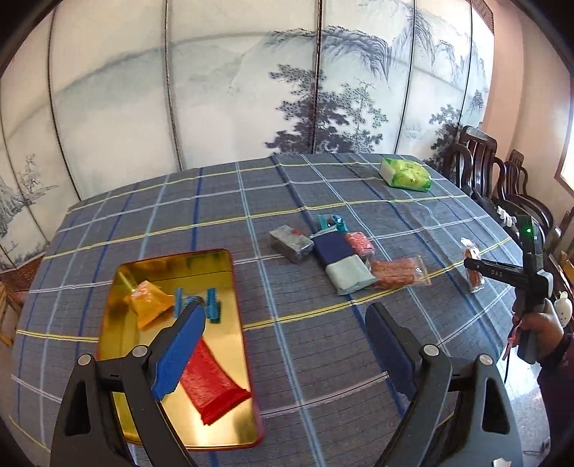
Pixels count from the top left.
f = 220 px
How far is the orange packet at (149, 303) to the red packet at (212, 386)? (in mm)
135 mm.
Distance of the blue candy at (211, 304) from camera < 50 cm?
Yes.
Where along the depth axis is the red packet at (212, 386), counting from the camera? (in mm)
186 mm.
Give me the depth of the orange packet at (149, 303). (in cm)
24.1 cm.
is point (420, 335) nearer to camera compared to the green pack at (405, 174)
Yes.
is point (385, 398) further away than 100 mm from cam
Yes.
